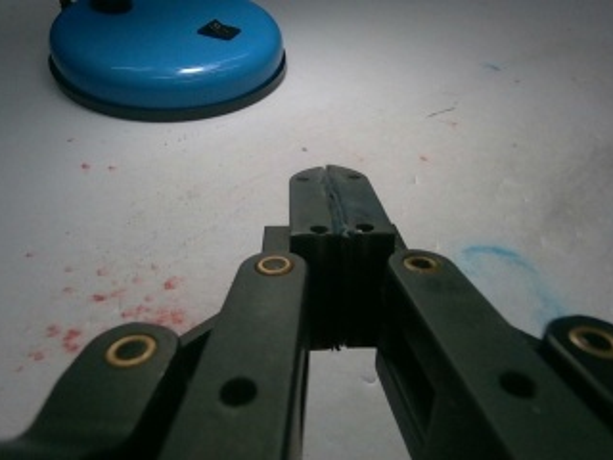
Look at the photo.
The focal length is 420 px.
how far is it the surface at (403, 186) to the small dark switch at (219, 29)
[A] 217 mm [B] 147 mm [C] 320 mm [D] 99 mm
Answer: [B] 147 mm
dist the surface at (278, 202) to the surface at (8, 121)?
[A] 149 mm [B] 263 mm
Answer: [A] 149 mm
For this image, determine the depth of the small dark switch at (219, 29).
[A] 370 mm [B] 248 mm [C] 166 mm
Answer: [B] 248 mm
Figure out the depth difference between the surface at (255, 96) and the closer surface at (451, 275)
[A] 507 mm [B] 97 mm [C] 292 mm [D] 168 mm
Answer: [D] 168 mm
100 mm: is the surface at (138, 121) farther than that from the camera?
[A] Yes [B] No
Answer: [A] Yes
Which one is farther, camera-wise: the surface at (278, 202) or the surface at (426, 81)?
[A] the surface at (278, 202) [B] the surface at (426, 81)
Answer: [B] the surface at (426, 81)
